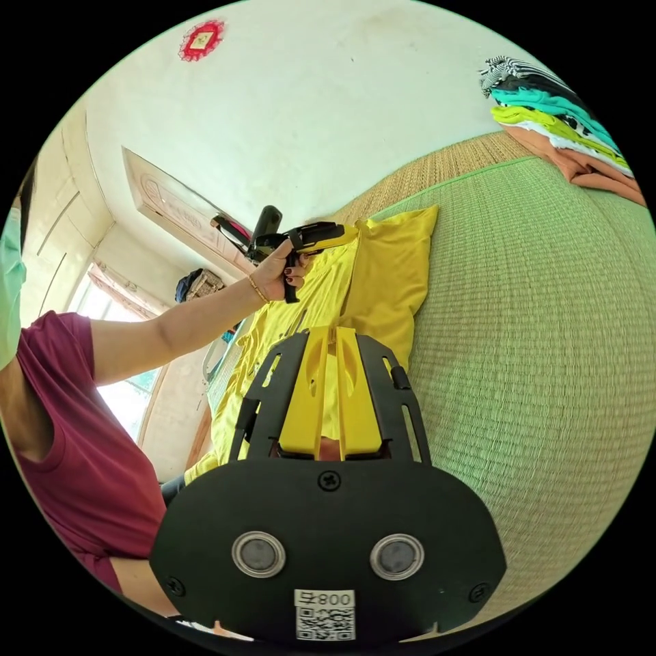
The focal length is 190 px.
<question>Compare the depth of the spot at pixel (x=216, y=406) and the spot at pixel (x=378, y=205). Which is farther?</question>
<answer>The spot at pixel (x=216, y=406)</answer>
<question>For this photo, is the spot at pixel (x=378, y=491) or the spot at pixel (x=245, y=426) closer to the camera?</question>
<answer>The spot at pixel (x=378, y=491)</answer>
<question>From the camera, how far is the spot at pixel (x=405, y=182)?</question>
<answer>~41.9 cm</answer>
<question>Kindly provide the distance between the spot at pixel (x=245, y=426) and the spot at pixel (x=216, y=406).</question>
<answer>~78.2 cm</answer>
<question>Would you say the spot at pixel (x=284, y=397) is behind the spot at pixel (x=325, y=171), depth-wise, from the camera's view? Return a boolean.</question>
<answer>False</answer>
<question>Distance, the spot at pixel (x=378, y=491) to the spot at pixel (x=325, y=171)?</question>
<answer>~91.7 cm</answer>
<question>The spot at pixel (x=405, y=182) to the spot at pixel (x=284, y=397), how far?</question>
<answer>~61.4 cm</answer>
